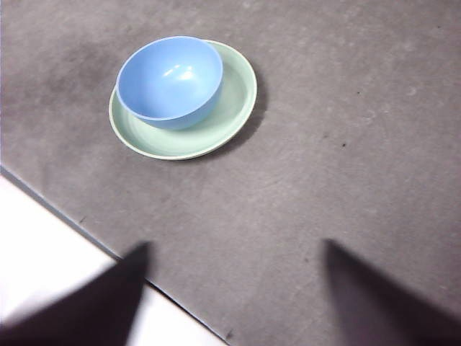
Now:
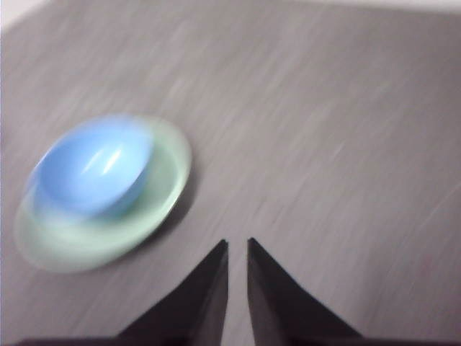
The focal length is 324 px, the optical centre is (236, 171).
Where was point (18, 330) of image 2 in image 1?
[110, 207]
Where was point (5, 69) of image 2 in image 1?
out of view
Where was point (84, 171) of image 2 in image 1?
[165, 77]
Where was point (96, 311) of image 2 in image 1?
[174, 202]
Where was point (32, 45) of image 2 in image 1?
out of view
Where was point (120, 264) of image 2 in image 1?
[195, 167]
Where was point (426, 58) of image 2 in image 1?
out of view
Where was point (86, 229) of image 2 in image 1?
[166, 132]
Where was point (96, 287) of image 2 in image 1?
[175, 184]
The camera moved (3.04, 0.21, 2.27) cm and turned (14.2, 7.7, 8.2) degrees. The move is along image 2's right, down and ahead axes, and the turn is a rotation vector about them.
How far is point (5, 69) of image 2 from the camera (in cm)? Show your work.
Same point in image 1: out of view, so can't triangulate
Estimated depth ≈ 67.0 cm
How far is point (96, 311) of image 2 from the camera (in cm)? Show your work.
Same point in image 1: (174, 202)
Lens distortion: small
Corrected for the turn = (174, 202) rotated by (-14.2, -7.7, -8.2) degrees = (134, 302)
Parallax in x = 134 − 96 = 38 px
Pixels from centre = 134 − 236 = -102 px
Depth = (focal length × move right − pixels from centre × move ahead) ÷ parallax = (324 × 3.04 − (-102) × 2.27) ÷ 38 = (984.96 − (-231.54)) ÷ 38 = 1216.5 ÷ 38 = 32.0 cm
